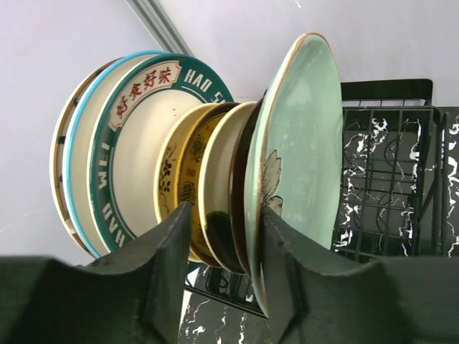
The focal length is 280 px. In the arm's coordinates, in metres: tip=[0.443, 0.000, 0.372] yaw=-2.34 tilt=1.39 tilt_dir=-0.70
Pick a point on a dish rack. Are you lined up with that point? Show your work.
Dish rack: pixel (392, 211)
Going straight down, the gripper lands at: (239, 222)
Gap right in the image ≈ 0.135 m
Gap up in the image ≈ 0.113 m
Image right, in the arm's axes = (cos(yaw), sin(yaw)) = (cos(-2.34), sin(-2.34)) = (-0.696, -0.718)
Image up, in the arm's axes = (-sin(yaw), cos(yaw)) = (0.718, -0.696)
Move = gap right × image right + gap up × image up = 0.135 × (-0.696, -0.718) + 0.113 × (0.718, -0.696) = (-0.013, -0.176) m
New position = tip + move = (0.443, 0.000) + (-0.013, -0.176) = (0.430, -0.176) m
Distance to move = √((-0.013)² + (-0.176)²) = 0.176 m
Lined up (within 0.02 m)? 0.176 ≥ 0.02, so no
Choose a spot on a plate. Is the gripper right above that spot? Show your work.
Plate: pixel (168, 84)
Going straight down, the gripper lands at: (239, 222)
Gap right in the image ≈ -0.060 m
Gap up in the image ≈ 0.128 m
Image right, in the arm's axes = (cos(yaw), sin(yaw)) = (cos(-2.34), sin(-2.34)) = (-0.696, -0.718)
Image up, in the arm's axes = (-sin(yaw), cos(yaw)) = (0.718, -0.696)
Move = gap right × image right + gap up × image up = -0.060 × (-0.696, -0.718) + 0.128 × (0.718, -0.696) = (0.134, -0.046) m
New position = tip + move = (0.443, 0.000) + (0.134, -0.046) = (0.577, -0.046) m
Distance to move = √(0.134² + (-0.046)²) = 0.142 m
Lined up (within 0.02 m)? 0.142 ≥ 0.02, so no
